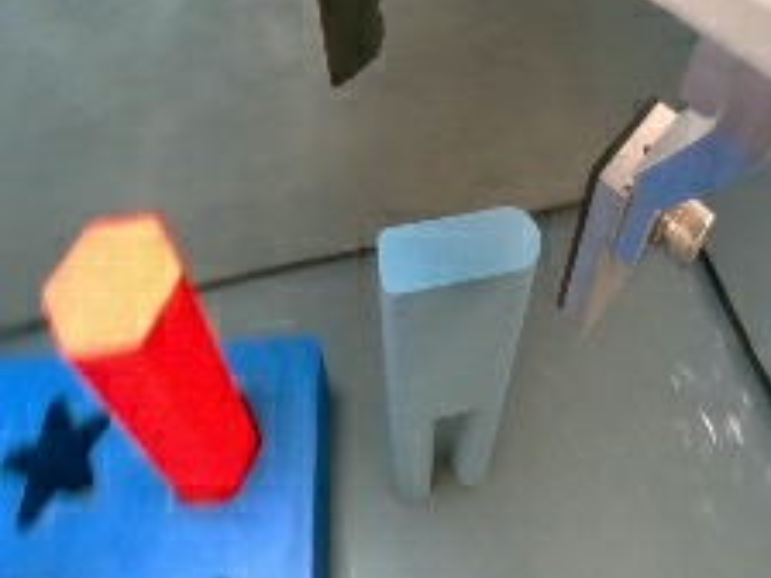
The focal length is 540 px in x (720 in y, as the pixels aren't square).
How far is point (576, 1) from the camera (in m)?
0.35
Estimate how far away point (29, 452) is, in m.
0.24
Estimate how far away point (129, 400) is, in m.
0.17
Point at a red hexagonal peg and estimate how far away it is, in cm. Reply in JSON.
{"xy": [122, 307], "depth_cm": 15.8}
